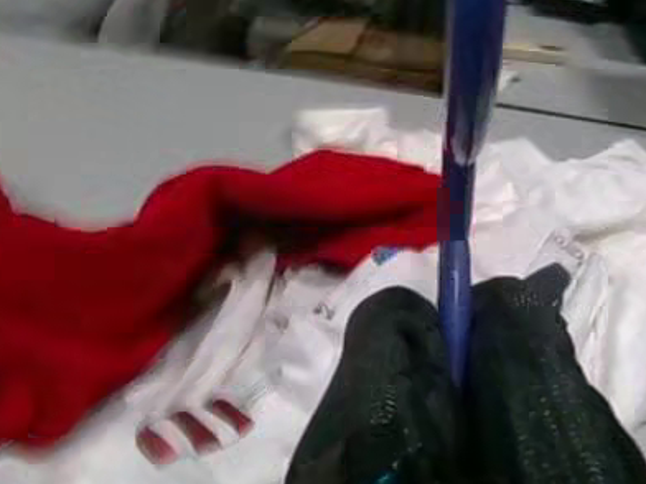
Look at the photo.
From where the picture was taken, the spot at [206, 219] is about 37 centimetres away.
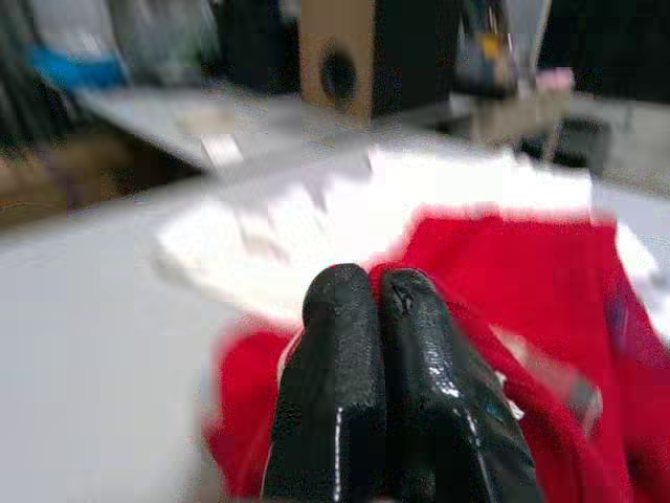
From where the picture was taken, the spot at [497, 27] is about 104 centimetres away.
